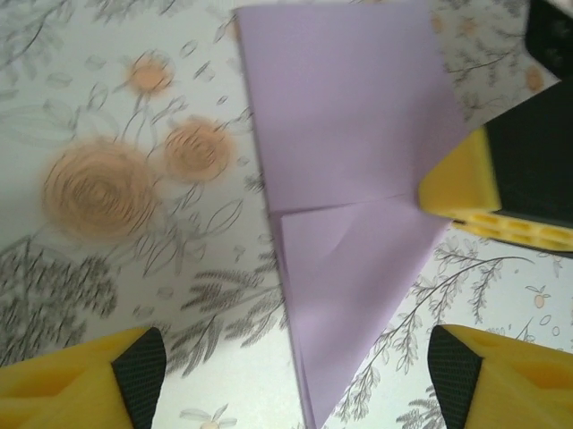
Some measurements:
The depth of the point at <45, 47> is 13.6 cm.
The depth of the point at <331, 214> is 17.2 cm.
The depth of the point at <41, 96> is 13.3 cm.
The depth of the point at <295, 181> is 16.8 cm.
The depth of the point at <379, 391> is 16.7 cm.
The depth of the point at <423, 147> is 20.1 cm.
